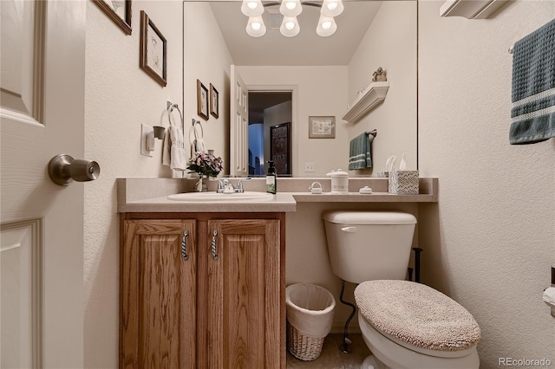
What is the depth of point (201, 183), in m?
1.533
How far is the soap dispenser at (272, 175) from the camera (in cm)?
143.9
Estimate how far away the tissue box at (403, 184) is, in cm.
139.1
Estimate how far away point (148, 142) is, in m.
1.118
